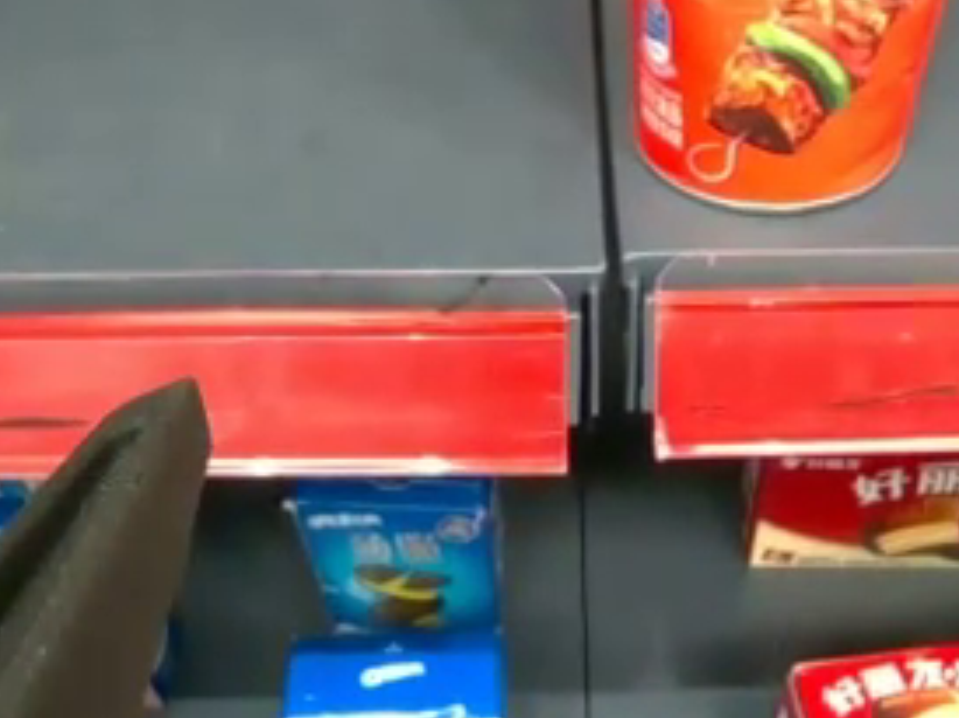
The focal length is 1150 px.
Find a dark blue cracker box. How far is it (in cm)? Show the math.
Location: (404, 548)
Endpoints: (310, 557), (496, 553)
Apparent size = sqrt((496 - 310)^2 + (557 - 553)^2) = 186 px
Actual size: about 9.6 cm
Depth = focal length * actual size / apparent size = 1150 * 9.6 / 186 = 59.4 cm
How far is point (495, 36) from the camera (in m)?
0.321
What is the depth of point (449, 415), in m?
0.270
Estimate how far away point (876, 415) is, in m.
0.272
